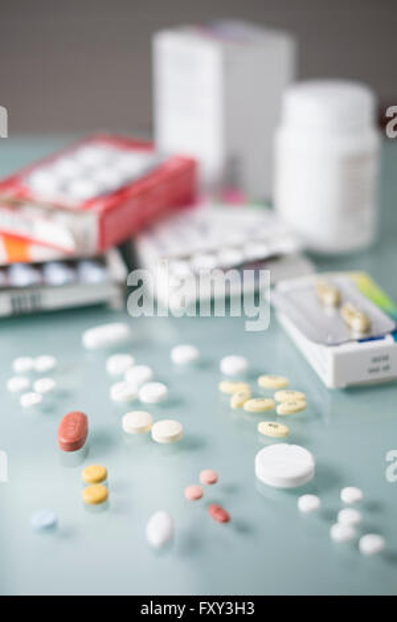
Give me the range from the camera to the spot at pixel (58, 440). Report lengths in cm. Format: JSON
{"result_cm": 47.9}
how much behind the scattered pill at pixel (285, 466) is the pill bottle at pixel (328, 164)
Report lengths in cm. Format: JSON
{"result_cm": 15.9}
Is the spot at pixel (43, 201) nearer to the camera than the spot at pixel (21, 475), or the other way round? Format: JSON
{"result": "spot at pixel (21, 475)"}
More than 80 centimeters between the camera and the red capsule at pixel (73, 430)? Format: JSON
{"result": false}
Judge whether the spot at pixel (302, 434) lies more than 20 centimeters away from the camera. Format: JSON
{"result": true}
